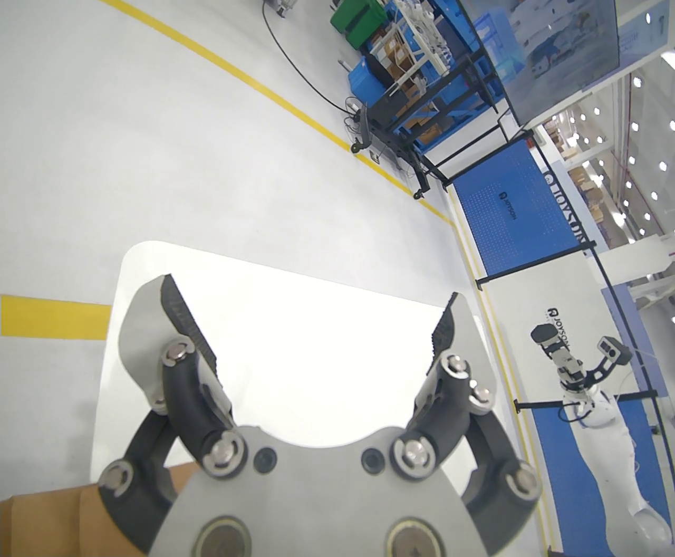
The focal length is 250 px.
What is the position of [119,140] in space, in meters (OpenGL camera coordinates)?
(-0.718, 0.502, -0.842)

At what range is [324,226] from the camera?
1461 millimetres

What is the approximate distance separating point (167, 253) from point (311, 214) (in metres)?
1.219

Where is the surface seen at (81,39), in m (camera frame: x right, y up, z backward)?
(-0.940, 0.946, -0.839)

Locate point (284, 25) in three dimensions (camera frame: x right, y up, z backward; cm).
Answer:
(-33.5, 225.7, -207.2)

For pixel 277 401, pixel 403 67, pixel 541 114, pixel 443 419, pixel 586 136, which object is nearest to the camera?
pixel 443 419

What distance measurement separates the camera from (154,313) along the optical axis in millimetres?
89

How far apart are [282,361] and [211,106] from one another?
1.389m

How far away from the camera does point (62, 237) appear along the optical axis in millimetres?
660

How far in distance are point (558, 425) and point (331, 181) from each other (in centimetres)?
316.5

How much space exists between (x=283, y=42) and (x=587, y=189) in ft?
12.650

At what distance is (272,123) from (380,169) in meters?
1.183

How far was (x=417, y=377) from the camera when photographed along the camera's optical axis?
502mm

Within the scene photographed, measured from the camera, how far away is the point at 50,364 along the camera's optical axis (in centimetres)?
57.1

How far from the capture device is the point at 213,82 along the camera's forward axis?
49.23 inches

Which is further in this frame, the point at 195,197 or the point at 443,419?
the point at 195,197

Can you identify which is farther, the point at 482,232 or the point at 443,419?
the point at 482,232

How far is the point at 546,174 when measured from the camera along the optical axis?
2725 mm

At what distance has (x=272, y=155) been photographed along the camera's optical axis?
4.494 feet

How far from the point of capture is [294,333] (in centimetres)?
32.4

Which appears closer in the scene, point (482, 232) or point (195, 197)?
point (195, 197)

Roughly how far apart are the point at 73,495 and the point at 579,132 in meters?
5.056

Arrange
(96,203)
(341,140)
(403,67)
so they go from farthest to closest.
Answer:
(403,67)
(341,140)
(96,203)
